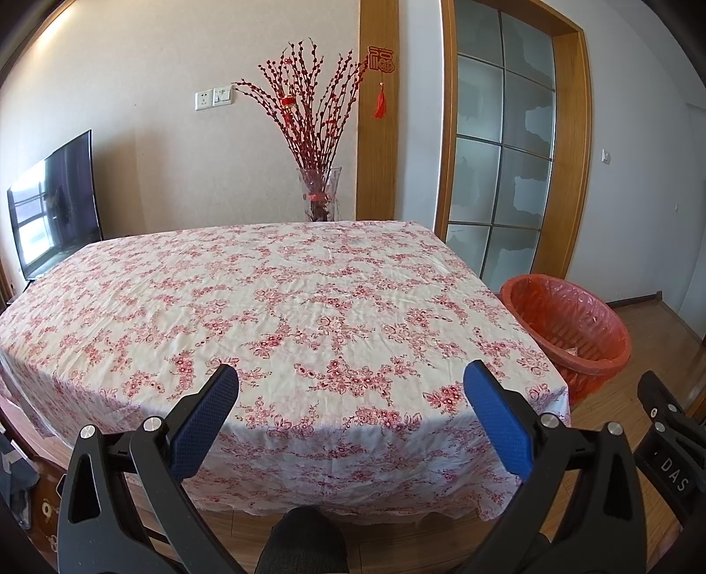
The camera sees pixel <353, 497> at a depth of 30.3 centimeters.
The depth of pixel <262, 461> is 22.6 centimeters.
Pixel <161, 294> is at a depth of 36.4 centimeters.
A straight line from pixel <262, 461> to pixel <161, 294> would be 30.7 centimeters long.
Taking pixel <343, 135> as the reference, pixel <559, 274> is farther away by 44.6 centimeters.
